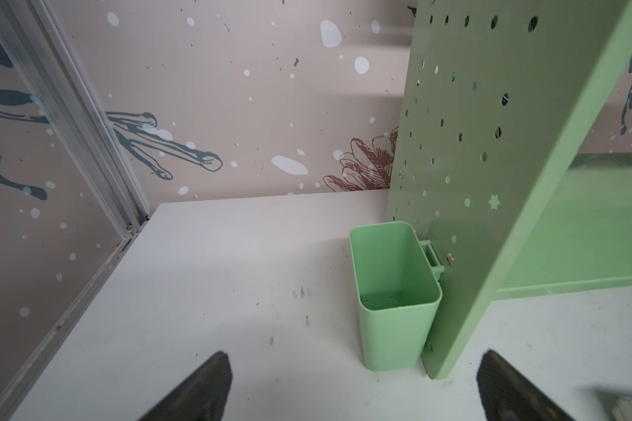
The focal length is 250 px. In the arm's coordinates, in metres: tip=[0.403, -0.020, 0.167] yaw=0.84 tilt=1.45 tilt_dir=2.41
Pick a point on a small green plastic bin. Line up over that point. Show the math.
Small green plastic bin: pixel (396, 263)
Going straight down, the gripper lands: below the picture
Offset right in the picture ~ 0.051 m
Offset up in the picture ~ 0.149 m
Picture right, in the arm's axes = (cos(yaw), sin(yaw)) = (cos(0.84), sin(0.84)) = (0.667, 0.745)
Picture up, in the arm's axes = (-sin(yaw), cos(yaw)) = (-0.745, 0.667)
Move = offset right * picture right + offset up * picture up = 0.051 * (0.667, 0.745) + 0.149 * (-0.745, 0.667) = (-0.077, 0.137) m
Goal = tip + move = (0.403, -0.020) + (-0.077, 0.137) = (0.326, 0.117) m
Distance to move = sqrt((-0.077)**2 + 0.137**2) = 0.157 m
Already lined up (within 0.02 m)? 0.157 >= 0.02, so no
